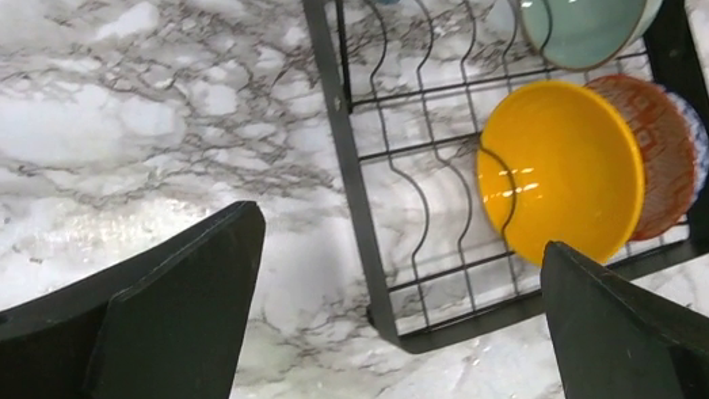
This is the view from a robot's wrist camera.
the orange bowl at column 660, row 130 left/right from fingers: right 16 cm
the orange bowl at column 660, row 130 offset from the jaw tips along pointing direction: 16 cm
